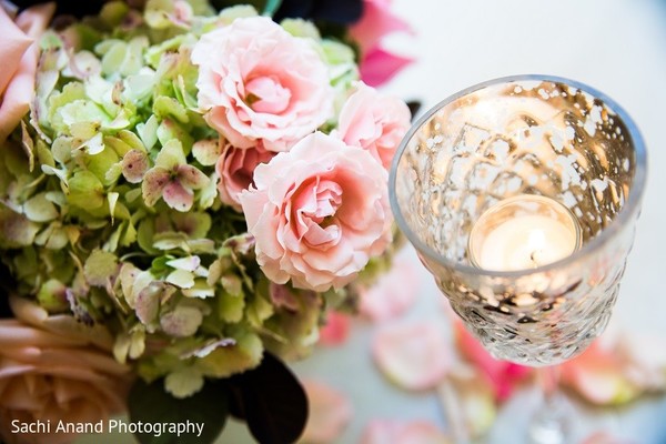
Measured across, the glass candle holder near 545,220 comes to 83 mm.
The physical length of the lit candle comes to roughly 39 mm.
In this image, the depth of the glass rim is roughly 382 mm.
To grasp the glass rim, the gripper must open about 79 mm.
